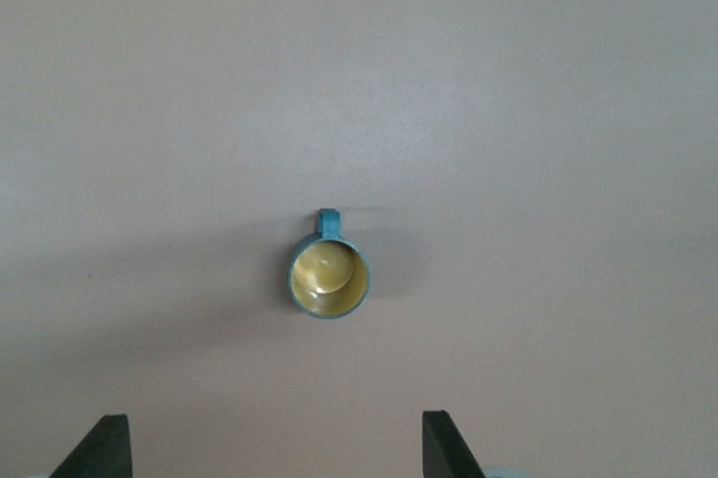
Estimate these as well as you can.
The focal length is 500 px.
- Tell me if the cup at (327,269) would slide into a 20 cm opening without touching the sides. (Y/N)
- Y
